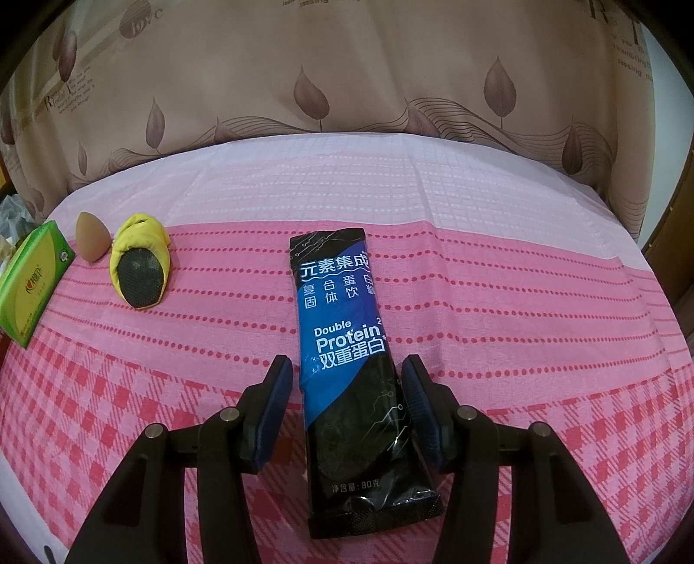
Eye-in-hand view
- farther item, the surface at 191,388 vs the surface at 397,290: the surface at 397,290
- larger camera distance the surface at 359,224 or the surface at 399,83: the surface at 399,83
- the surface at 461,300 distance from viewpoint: 14.2 cm
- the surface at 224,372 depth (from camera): 11.9 cm
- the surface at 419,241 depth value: 17.2 cm
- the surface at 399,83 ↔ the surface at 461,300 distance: 28.1 cm
